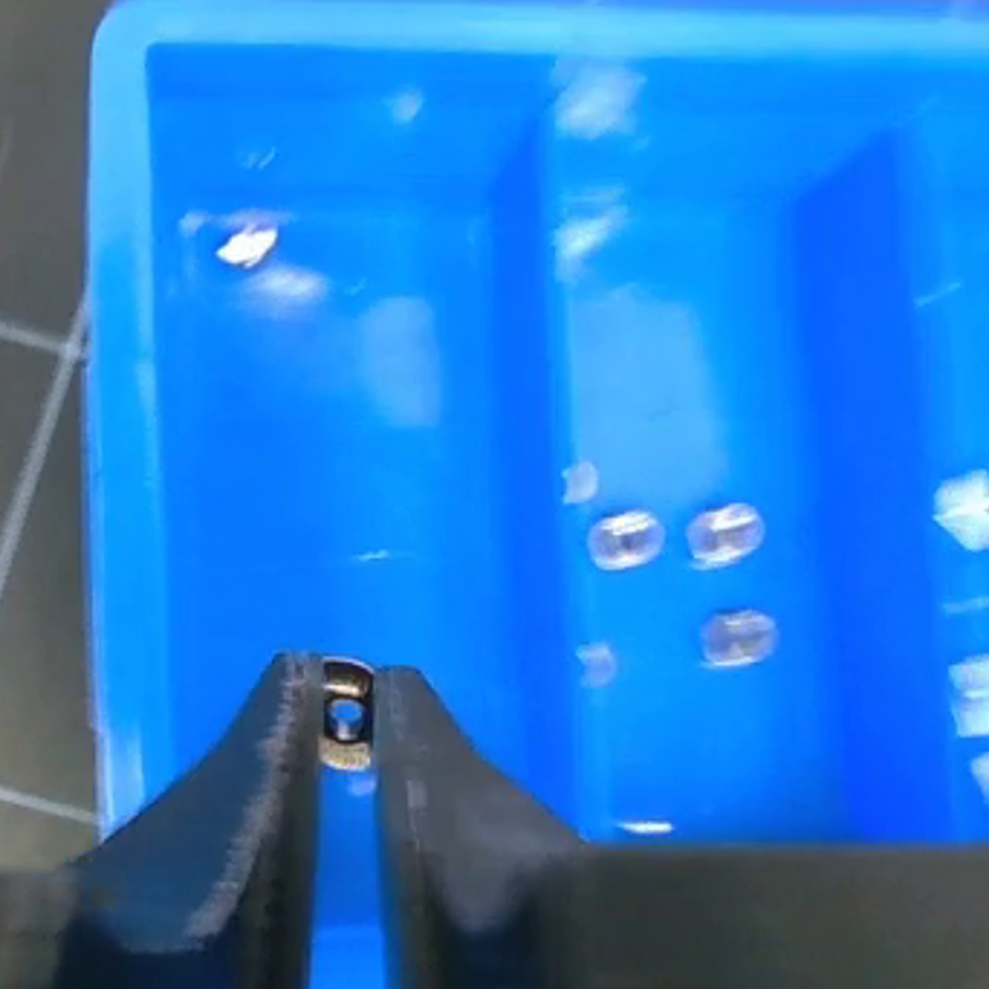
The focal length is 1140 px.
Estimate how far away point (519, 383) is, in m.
0.269
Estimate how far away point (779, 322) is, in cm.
30.1
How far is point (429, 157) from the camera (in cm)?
26.2
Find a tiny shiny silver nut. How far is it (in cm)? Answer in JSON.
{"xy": [727, 533], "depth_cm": 29.4}
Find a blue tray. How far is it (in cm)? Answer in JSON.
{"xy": [770, 388], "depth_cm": 29.9}
